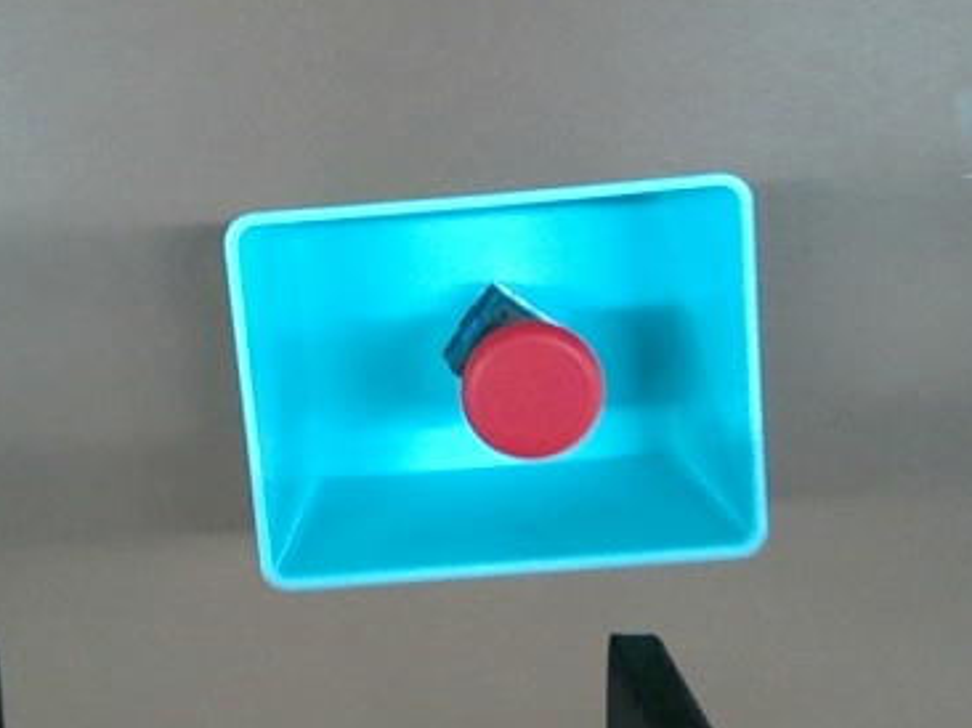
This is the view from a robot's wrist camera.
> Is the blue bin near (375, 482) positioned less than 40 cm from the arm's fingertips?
Yes
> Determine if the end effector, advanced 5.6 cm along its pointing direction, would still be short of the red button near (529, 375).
Yes
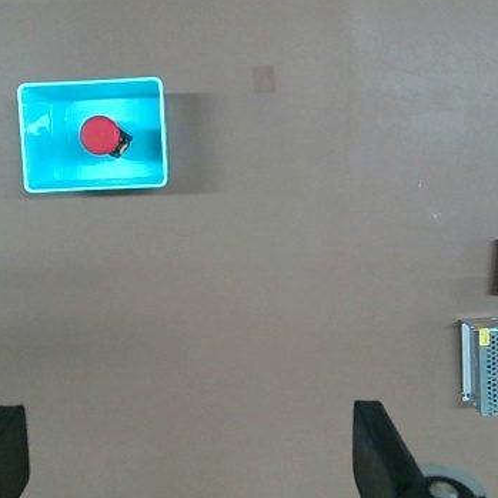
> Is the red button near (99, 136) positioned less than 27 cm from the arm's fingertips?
No
